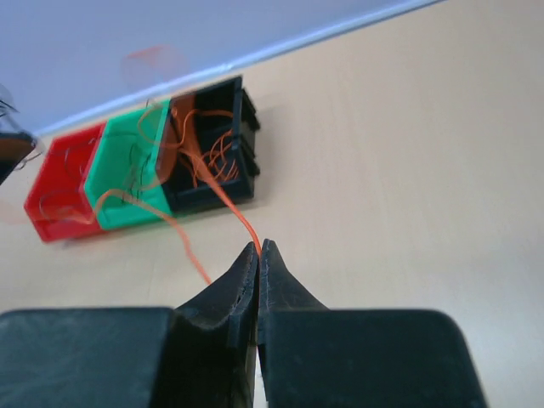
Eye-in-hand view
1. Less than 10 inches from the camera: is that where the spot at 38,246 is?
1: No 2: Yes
1
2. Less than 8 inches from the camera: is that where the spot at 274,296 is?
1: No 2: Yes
2
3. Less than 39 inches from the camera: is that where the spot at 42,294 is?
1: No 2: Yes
2
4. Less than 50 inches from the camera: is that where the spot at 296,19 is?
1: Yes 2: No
1
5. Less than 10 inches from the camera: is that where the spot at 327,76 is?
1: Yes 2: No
2
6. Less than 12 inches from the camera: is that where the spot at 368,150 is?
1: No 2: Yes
1
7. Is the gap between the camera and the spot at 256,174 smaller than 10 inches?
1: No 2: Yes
1
